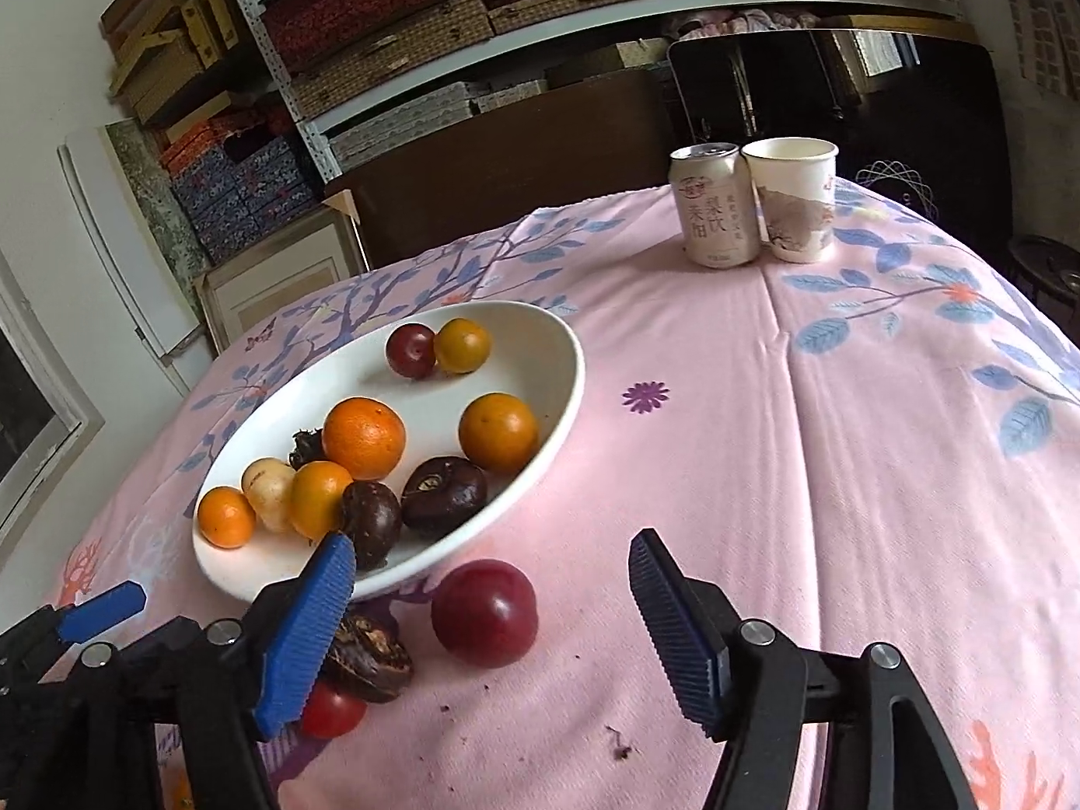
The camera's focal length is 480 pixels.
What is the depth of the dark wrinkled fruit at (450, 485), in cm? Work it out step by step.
Physical span ≈ 4.1 cm
Edge pixels: (404, 524), (476, 465)
Span in the image = √((476 - 404)² + (524 - 465)²) = 93 px
Depth = focal length · physical span / span in the image = 480 · 4.1 / 93 = 21.2 cm
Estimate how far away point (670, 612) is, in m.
0.09
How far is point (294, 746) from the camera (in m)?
0.16
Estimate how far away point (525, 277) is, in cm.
42.7
